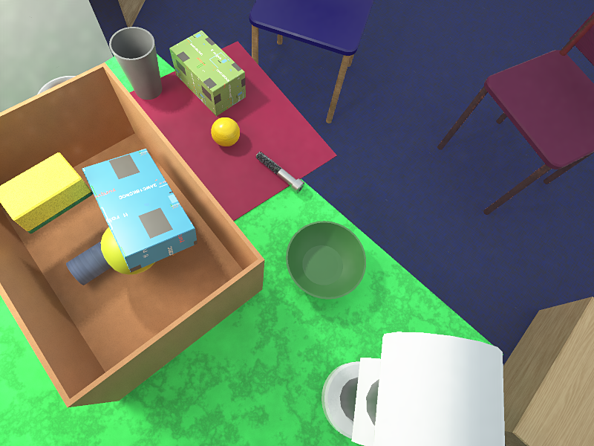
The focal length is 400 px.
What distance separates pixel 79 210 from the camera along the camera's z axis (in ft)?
2.192

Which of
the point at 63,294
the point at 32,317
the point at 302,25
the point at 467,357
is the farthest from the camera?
the point at 302,25

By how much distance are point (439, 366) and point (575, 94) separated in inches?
68.45

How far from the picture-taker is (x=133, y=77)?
0.703 m

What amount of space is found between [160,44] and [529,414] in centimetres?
220.3

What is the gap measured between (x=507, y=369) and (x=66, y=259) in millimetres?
1565

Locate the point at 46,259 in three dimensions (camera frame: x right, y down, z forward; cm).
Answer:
(-39.9, 5.7, 63.3)

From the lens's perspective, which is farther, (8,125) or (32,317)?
(8,125)

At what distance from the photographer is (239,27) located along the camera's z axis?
6.932ft

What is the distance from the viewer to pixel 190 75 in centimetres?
73.5

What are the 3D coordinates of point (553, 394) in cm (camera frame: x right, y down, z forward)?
(82.0, 54.7, 127.3)

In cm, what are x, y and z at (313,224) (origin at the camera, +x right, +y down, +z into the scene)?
(2.8, 0.3, 66.3)

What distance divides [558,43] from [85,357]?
2800mm

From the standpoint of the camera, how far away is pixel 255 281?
0.563 m

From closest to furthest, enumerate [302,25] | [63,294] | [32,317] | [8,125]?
[32,317]
[8,125]
[63,294]
[302,25]

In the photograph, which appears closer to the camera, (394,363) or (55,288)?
(394,363)

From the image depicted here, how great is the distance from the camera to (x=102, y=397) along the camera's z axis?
0.487 m

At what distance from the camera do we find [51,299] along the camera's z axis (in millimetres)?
581

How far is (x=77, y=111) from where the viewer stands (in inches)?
24.05

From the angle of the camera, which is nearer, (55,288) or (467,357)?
(467,357)

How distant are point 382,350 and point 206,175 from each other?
52.4cm

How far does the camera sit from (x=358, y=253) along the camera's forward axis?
0.661 m

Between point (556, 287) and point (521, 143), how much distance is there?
2.399ft
